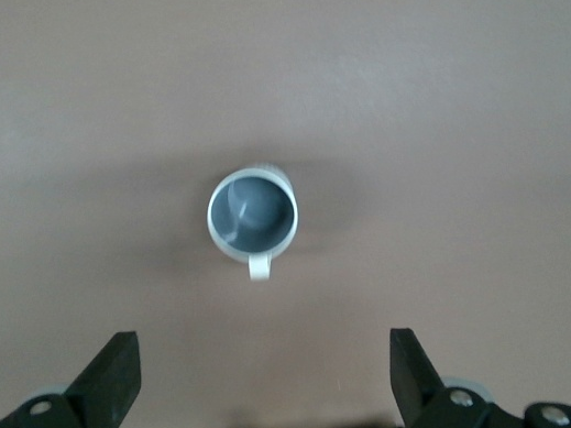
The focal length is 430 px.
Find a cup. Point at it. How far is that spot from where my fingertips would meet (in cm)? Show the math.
Where the fingertips would meet: pixel (265, 337), depth ≈ 16.4 cm
Cup: pixel (252, 208), depth ≈ 47.5 cm
Ahead = object depth - fingertip depth = 47.5 - 16.4 = 31.1 cm
Right of the fingertips ≈ -3.5 cm
Down from the fingertips ≈ -3.0 cm
Distance = sqrt(ahead^2 + right^2 + down^2) = sqrt(31.1^2 + (-3.5)^2 + (-3.0)^2) = 31.4 cm
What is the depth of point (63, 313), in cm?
50.3
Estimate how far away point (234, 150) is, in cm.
47.4
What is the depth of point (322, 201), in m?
0.481
